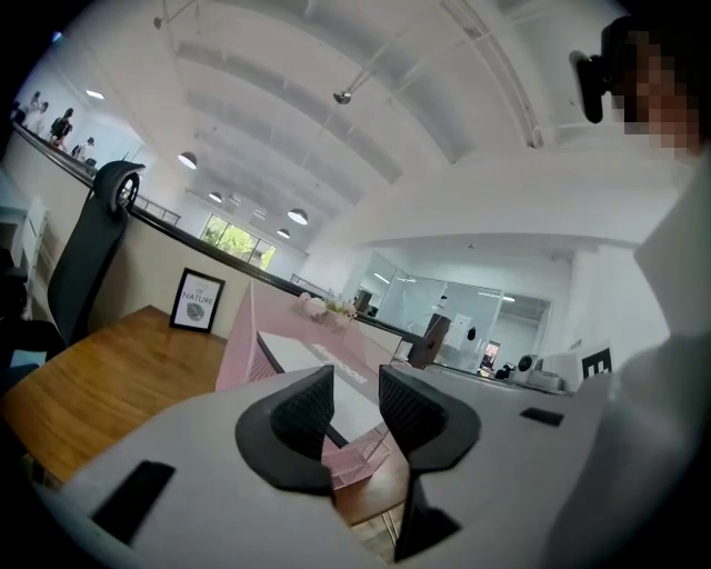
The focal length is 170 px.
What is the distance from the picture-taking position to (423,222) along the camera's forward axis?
2080mm

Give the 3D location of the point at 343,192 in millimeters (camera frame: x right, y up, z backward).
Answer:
(-325, 2328, -3978)

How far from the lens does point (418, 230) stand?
2.12 meters

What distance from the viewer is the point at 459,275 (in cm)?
325.2

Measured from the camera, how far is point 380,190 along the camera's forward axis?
136.88 inches

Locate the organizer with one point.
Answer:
(236,345)

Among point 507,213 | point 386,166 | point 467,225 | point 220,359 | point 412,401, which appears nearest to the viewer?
point 412,401

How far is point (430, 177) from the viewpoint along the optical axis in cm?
231.2

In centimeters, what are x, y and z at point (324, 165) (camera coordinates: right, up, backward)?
(-71.1, 267.6, -328.9)

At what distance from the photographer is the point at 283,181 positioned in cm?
410.6

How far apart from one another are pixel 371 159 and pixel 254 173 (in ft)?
11.63

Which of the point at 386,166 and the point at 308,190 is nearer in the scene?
the point at 386,166

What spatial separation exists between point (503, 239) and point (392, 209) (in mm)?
1911

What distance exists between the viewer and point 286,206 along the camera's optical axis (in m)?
5.15

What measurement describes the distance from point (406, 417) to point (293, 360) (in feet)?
0.56

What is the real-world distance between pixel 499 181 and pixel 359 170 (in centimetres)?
268.6

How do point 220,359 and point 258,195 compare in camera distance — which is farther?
point 258,195

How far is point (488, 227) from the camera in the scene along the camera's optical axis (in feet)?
4.45

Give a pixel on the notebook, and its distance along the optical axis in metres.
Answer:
(307,359), 0.220 metres
